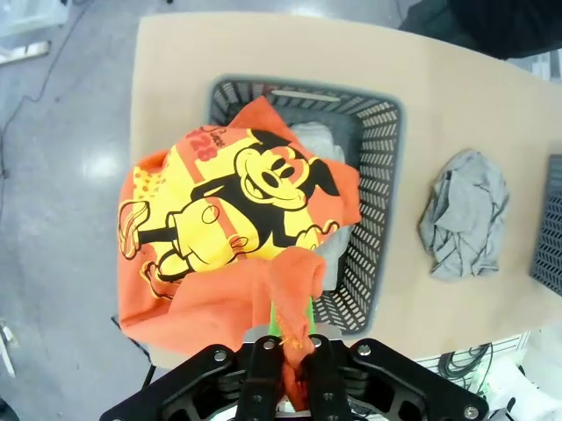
Please determine how far apart the spot at x=111, y=231 and the spot at x=134, y=290 are. Answer in inches. -> 48.4
In this image, which is closer: the spot at x=159, y=103 or the spot at x=176, y=357? -> spot at x=159, y=103
Give the depth of the spot at x=134, y=290 relative to the camera. Answer in inches. -> 10.7
Which object, the spot at x=455, y=229 or the spot at x=178, y=151, has more distance to the camera? -> spot at x=455, y=229
How far is the spot at x=455, y=229 from the spot at x=178, y=151? Answer in inches. -> 16.8
How far does the spot at x=261, y=34 lie from the point of view of this shot? Answer in inches. -> 16.4
